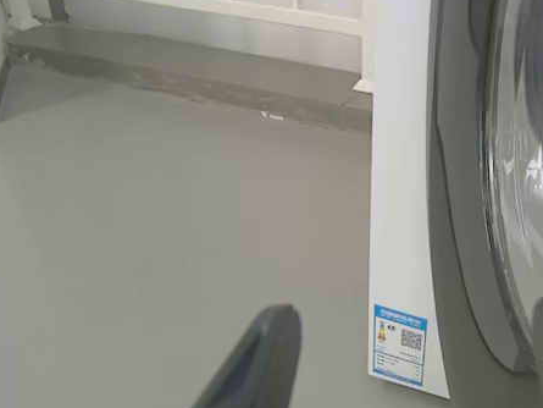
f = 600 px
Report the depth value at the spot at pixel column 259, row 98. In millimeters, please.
About 1285 millimeters from the camera.
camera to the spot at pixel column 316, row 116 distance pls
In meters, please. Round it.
The spot at pixel column 316, row 116 sits about 1.26 meters away.
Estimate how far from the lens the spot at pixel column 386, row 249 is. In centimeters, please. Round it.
The camera is 59 centimeters from the spot at pixel column 386, row 249.
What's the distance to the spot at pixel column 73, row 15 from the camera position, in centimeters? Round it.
Approximately 159 centimeters.
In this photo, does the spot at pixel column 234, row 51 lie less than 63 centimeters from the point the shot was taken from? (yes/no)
no
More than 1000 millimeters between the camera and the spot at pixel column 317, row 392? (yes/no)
no
